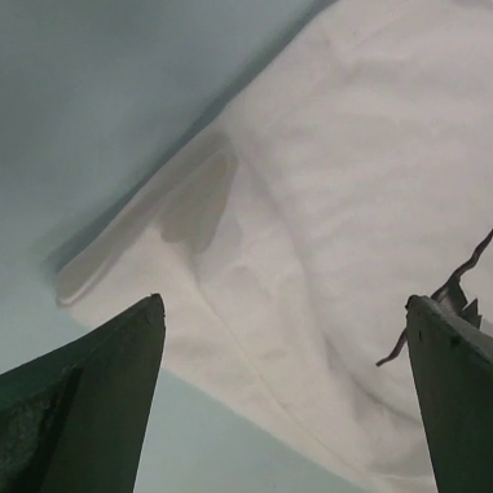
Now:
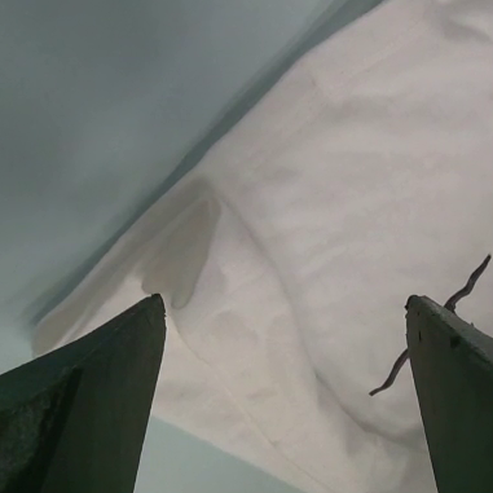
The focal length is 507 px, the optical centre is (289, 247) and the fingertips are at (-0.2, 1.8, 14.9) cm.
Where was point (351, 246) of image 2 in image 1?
[360, 211]
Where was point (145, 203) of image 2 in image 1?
[166, 154]
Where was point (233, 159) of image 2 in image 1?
[250, 115]
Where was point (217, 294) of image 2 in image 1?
[233, 247]
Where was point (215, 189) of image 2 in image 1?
[232, 144]
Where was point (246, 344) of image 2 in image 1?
[259, 301]
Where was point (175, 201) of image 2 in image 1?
[194, 153]
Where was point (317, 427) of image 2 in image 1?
[326, 391]
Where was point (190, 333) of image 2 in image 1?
[207, 282]
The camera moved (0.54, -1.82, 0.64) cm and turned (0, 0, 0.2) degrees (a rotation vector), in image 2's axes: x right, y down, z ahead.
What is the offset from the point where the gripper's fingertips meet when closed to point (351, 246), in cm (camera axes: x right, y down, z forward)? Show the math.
Same point in image 1: (360, 211)
Lens distortion: small
With the camera's turn undone = (360, 211) rotated by (0, 0, -0.2) degrees = (360, 211)
Disparity in y = 211 - 246 = -35 px
Pixels from centre = 211 - 247 = -36 px
Depth = (focal length * move down - pixels from centre * move ahead) / disparity = (507 * (-1.82) - (-36) * 0.64) / (-35) = (-922.74 - (-23.04)) / (-35) = -899.7 / (-35) = 25.7 cm
Right of the camera = (x - centre x) * depth / focal length = (351 - 289) * 25.7 / 507 = 3.1 cm
Down from the camera = (y - centre y) * depth / focal length = (246 - 247) * 25.7 / 507 = -0.1 cm
Offset = (right, down, depth) - fingertips = (3.1, -0.1, 25.7) - (-0.2, 1.8, 14.9) = (3.3, -1.9, 10.8) cm
Between the fingers? no
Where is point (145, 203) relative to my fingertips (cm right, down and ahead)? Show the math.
Same point in image 1: (166, 154)
Lens distortion: small
With the camera's turn undone = (166, 154) rotated by (0, 0, -0.2) degrees = (166, 154)
Disparity in y = 154 - 203 = -49 px
Pixels from centre = 154 - 247 = -93 px
Depth = (focal length * move down - pixels from centre * move ahead) / disparity = (507 * (-1.82) - (-93) * 0.64) / (-49) = (-922.74 - (-59.52)) / (-49) = -863.22 / (-49) = 17.6 cm
Right of the camera = (x - centre x) * depth / focal length = (145 - 289) * 17.6 / 507 = -5.0 cm
Down from the camera = (y - centre y) * depth / focal length = (203 - 247) * 17.6 / 507 = -1.5 cm
Offset = (right, down, depth) - fingertips = (-5.0, -1.5, 17.6) - (-0.2, 1.8, 14.9) = (-4.8, -3.3, 2.7) cm
Between the fingers? no
